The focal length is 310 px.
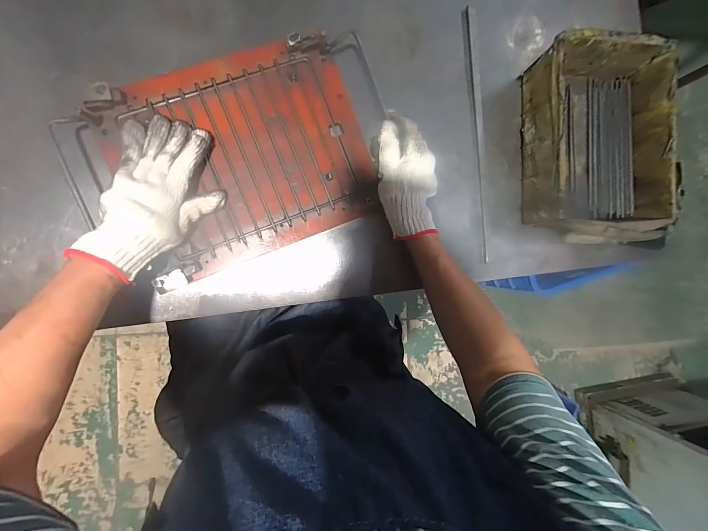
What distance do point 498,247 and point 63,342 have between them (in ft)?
1.64

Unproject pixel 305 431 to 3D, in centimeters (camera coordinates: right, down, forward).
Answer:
(-3.9, 13.2, 24.8)

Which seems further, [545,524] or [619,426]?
[619,426]

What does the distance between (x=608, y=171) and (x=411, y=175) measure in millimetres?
323

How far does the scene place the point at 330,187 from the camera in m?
0.41

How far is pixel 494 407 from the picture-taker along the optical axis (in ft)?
1.00

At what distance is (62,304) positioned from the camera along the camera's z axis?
27.4 centimetres

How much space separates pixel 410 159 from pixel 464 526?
327 millimetres

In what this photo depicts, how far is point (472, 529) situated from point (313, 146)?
15.77 inches

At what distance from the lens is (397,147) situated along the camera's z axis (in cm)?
36.9

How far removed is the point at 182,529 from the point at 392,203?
1.118 feet

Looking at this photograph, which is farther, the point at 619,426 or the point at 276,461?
the point at 619,426

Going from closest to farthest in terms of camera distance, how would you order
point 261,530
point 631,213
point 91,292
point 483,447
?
point 261,530 → point 483,447 → point 91,292 → point 631,213

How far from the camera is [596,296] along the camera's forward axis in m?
1.11

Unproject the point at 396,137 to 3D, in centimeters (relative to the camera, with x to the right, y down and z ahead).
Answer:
(5.0, -15.1, 36.8)

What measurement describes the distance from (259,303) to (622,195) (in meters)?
0.54

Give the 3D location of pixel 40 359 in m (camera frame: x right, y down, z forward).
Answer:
(-0.252, 0.076, 0.250)

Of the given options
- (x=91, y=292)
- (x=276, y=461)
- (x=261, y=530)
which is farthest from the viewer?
(x=91, y=292)

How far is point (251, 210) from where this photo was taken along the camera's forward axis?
395mm

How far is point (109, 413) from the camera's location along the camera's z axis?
1015 mm

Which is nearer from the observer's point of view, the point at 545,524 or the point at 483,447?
the point at 545,524

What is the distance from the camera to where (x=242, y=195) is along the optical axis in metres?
0.39

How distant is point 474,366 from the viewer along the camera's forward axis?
35.3 centimetres
